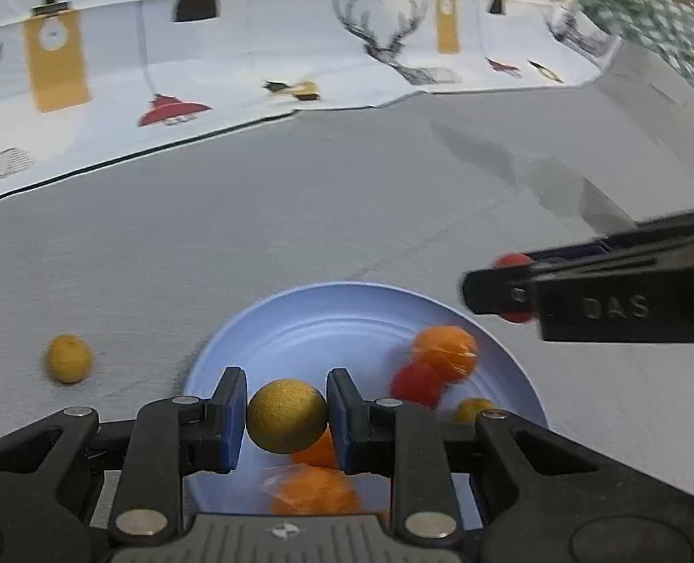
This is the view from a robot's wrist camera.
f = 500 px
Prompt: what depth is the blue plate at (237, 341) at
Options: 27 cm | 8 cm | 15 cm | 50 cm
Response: 27 cm

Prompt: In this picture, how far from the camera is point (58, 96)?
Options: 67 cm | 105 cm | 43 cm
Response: 43 cm

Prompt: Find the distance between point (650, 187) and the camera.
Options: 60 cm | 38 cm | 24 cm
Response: 60 cm

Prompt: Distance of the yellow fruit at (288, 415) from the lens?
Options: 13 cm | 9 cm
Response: 13 cm

